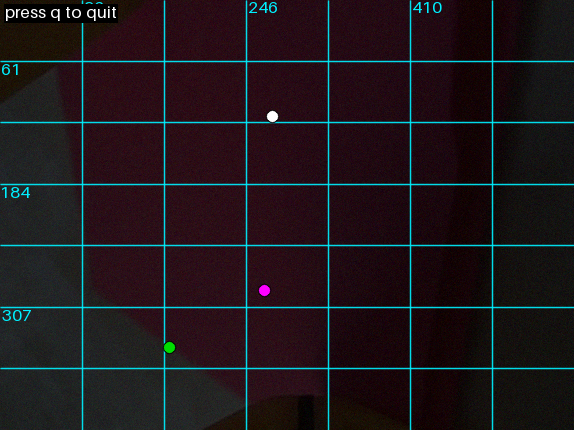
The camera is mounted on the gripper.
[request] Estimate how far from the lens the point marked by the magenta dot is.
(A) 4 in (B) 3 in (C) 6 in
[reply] A
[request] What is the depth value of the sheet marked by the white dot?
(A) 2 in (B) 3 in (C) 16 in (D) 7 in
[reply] B
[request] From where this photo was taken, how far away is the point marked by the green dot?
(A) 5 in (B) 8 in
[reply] A
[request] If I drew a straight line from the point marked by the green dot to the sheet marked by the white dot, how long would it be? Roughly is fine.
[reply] 3 in
